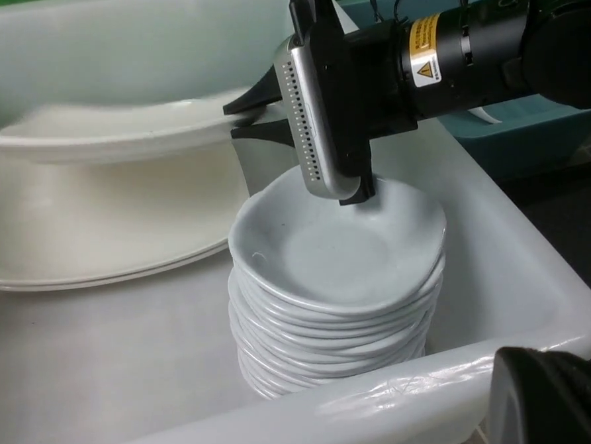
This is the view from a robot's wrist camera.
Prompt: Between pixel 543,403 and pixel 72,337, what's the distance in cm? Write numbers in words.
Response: forty-five centimetres

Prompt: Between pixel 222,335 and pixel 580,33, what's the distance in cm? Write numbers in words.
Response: thirty-three centimetres

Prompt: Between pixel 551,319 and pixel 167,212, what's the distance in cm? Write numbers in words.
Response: thirty-six centimetres

